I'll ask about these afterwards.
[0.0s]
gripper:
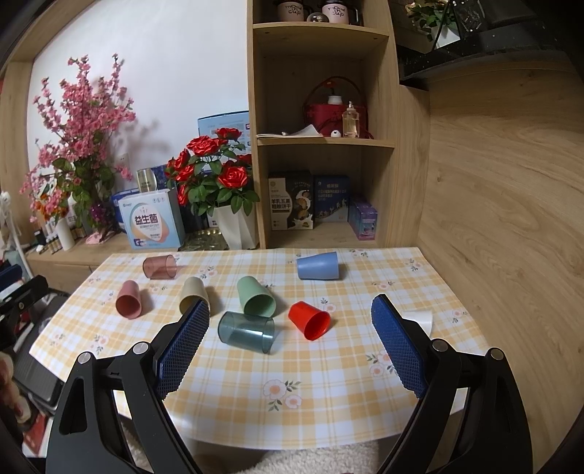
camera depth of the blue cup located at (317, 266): 56.8 centimetres
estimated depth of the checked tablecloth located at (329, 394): 30.4 centimetres
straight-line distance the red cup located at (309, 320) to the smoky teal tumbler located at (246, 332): 13.1 centimetres
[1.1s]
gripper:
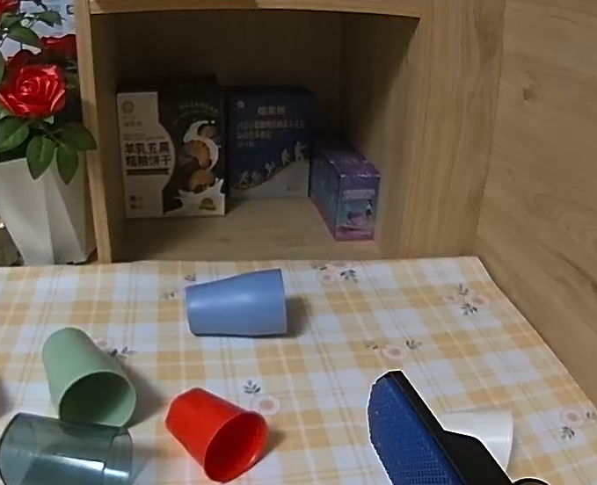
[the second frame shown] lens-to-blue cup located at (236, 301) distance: 56.9 centimetres
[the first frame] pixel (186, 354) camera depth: 8.4 centimetres
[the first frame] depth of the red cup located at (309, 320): 43.4 centimetres
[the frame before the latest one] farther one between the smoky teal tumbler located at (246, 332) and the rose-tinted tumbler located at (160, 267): the rose-tinted tumbler
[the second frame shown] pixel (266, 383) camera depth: 53.0 centimetres
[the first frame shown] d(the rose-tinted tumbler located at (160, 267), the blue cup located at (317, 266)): 44.6 centimetres
